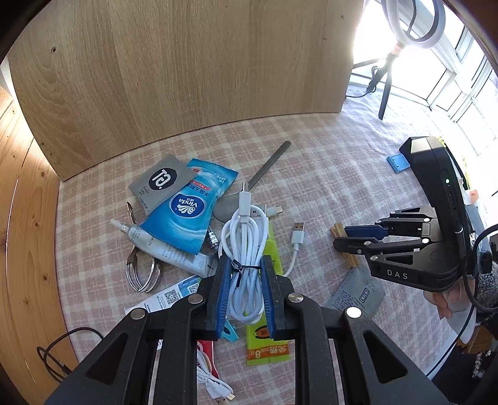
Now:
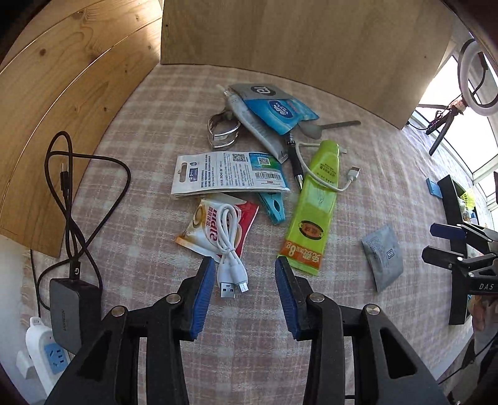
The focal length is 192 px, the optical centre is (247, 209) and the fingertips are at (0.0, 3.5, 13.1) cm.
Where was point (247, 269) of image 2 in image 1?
[229, 379]
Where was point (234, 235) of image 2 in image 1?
[205, 365]
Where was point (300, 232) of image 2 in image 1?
[258, 338]
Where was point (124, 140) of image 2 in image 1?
[77, 302]
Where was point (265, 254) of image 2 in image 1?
[237, 364]
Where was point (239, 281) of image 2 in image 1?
[224, 395]
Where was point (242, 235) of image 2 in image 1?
[211, 360]
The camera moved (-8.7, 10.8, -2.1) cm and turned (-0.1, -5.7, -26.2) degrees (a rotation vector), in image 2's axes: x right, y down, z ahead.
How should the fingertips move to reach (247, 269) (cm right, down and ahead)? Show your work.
Match in image 1: (229, 379)
Lens distortion: too large to triangulate
Estimated depth ≈ 17.6 cm
Right of the camera ≈ 0.0 cm
Down from the camera ≈ 5.8 cm
From the fingertips = (right, down, depth) - fingertips = (0.0, 5.8, 17.6) - (0.0, 3.5, 13.1) = (0.0, 2.3, 4.5) cm
Would closing now pinch that exact spot? no
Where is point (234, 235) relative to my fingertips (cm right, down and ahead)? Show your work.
Match in image 1: (205, 365)
Lens distortion: too large to triangulate
Estimated depth ≈ 17.9 cm
Right of the camera = (x - centre x) × depth / focal length = (234 - 247) × 17.9 / 192 = -1.2 cm
Down from the camera = (y - centre y) × depth / focal length = (235 - 209) × 17.9 / 192 = 2.4 cm
From the fingertips = (right, down, depth) - fingertips = (-1.2, 2.4, 17.9) - (0.0, 3.5, 13.1) = (-1.2, -1.1, 4.8) cm
Would closing now pinch that exact spot? no
